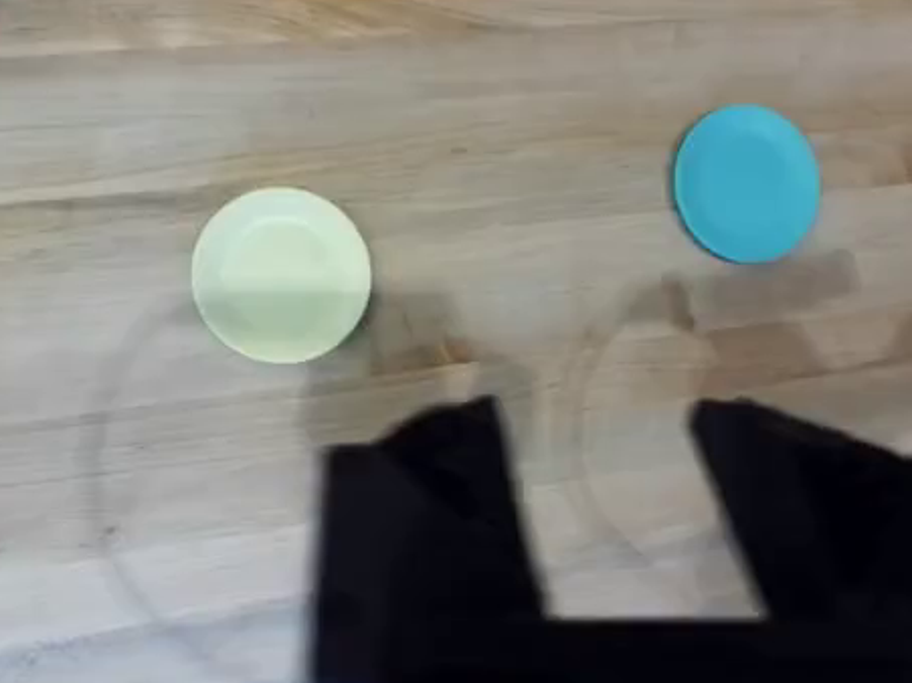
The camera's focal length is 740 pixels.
A grasp on the cream-yellow plate located at <280, 255> requires a jaw opening of about 12 cm.
From the pale blue plate located at <747, 174> to the cream-yellow plate located at <280, 255> it is 34 cm.
By my estimate, the cream-yellow plate located at <280, 255> is 49 cm from the camera.
